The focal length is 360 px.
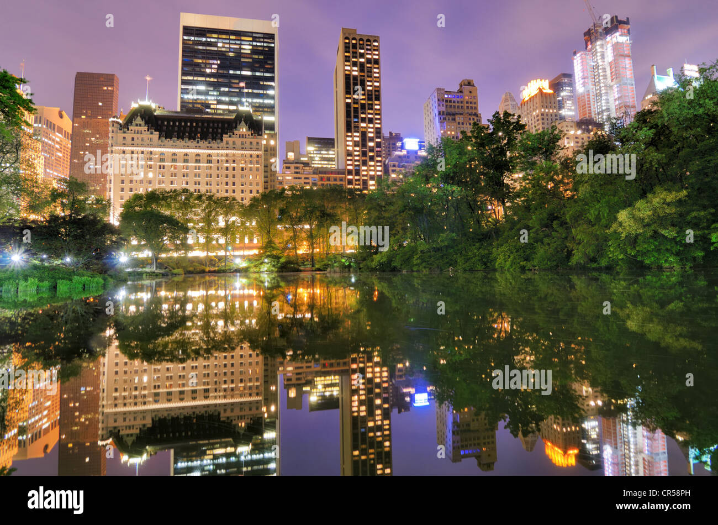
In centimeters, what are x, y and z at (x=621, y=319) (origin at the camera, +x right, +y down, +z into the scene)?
(442, 95, 609)

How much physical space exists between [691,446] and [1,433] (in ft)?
14.1

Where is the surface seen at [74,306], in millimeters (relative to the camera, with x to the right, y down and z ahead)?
(-8033, 1239, 10211)

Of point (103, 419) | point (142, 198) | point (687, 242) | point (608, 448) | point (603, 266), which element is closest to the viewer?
point (608, 448)

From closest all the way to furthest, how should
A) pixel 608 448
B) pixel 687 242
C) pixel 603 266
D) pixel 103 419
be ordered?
pixel 608 448, pixel 103 419, pixel 687 242, pixel 603 266

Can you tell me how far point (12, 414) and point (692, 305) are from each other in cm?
1029

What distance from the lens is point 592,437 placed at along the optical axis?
7.14 feet

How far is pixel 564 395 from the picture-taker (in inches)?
112

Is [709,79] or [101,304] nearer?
[101,304]

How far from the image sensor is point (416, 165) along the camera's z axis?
3462cm

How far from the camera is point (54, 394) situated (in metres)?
3.25

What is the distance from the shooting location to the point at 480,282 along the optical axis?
16.9 metres

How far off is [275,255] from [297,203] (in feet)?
24.4

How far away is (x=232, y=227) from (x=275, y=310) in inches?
1978

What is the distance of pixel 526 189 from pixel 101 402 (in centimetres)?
2873

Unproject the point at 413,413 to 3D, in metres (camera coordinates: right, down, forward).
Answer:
(0.41, 1.14, 2.74)

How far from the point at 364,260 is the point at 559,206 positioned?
21679 mm

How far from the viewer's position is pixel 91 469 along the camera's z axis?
209 cm

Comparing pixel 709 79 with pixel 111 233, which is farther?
pixel 111 233

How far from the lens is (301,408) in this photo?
300 cm

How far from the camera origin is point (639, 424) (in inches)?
91.3

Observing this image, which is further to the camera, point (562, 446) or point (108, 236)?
point (108, 236)

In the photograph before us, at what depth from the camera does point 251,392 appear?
3.35 m
